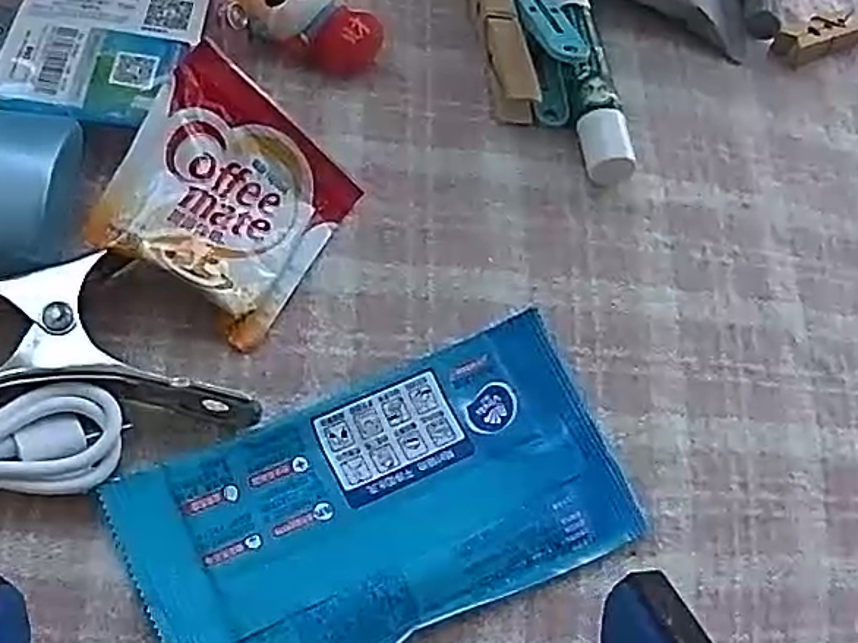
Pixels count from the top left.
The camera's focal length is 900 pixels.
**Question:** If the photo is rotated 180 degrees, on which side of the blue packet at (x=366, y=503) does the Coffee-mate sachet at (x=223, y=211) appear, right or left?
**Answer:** Right

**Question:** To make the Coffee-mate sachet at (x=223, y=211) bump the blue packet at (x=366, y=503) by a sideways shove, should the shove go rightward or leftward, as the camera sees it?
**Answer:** Rightward

